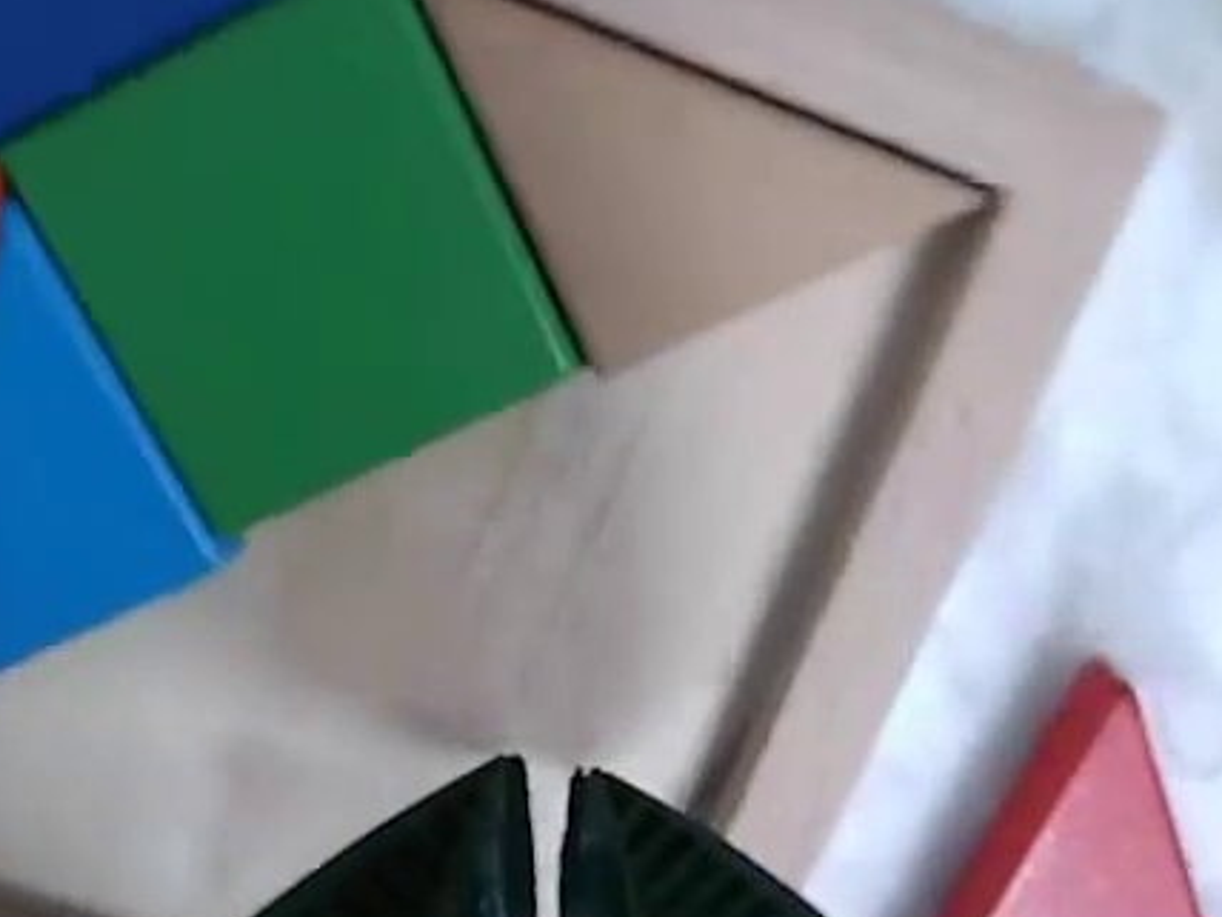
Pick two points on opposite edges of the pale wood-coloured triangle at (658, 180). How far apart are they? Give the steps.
Physical size ≈ 2.5 cm
Opposite edges: (587, 348), (703, 75)
Size in the image = √((703 − 587)² + (348 − 75)²) = 297 px
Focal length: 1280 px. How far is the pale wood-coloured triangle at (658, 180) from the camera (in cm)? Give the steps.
Distance from the camera = focal length × physical size ÷ size in the image = 1280 × 2.5 ÷ 297 = 10.8 cm
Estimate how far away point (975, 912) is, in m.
0.135
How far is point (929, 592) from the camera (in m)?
0.123
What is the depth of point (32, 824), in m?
0.138
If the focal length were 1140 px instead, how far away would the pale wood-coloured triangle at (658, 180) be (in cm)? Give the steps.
Distance from the camera = focal length × physical size ÷ size in the image = 1140 × 2.5 ÷ 297 = 9.6 cm
